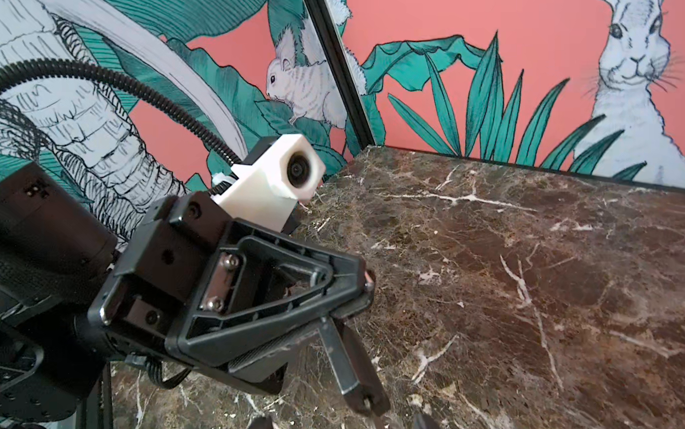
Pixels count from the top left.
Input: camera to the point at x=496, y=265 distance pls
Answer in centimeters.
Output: 42.2
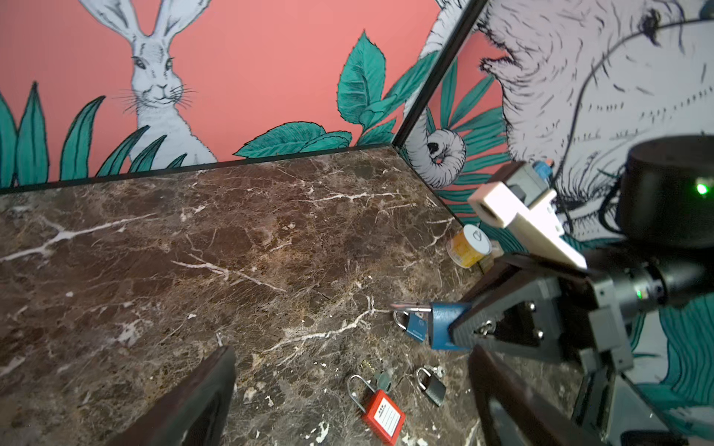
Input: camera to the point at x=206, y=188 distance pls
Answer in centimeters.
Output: 46.5
